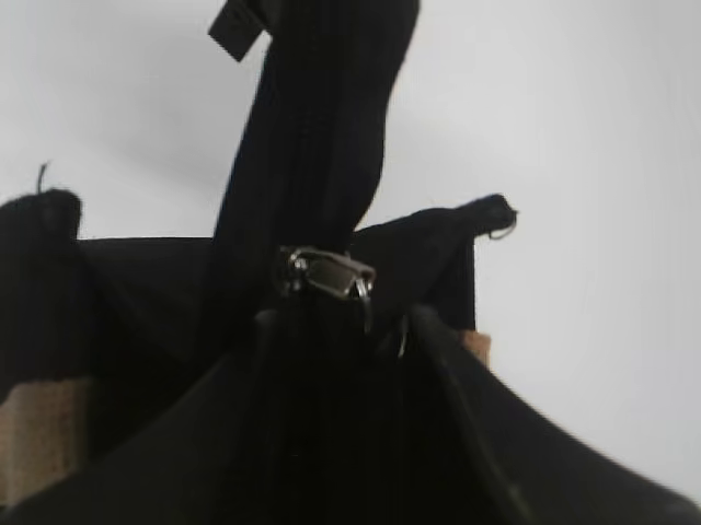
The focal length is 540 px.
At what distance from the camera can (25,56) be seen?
25.8 cm

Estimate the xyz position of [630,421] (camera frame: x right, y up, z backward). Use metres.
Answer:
(0.185, -0.120, -0.362)

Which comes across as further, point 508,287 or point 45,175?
point 508,287

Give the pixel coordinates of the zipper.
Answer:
[323, 275]

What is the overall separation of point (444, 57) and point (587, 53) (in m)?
0.147

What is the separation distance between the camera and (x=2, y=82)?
25.1 centimetres

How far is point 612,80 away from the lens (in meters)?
0.444

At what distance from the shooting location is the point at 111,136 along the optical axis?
265 mm

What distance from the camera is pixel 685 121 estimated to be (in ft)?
1.552

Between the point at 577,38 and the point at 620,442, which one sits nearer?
the point at 620,442

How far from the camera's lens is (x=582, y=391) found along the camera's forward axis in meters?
0.351

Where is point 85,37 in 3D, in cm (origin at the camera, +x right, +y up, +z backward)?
(-13.4, 10.3, -27.2)

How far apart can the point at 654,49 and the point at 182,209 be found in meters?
0.439

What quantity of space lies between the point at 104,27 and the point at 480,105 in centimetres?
23.7

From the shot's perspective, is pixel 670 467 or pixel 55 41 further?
pixel 670 467

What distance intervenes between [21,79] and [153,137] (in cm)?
6.3

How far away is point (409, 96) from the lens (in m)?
0.350

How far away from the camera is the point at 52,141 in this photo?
25.3 centimetres
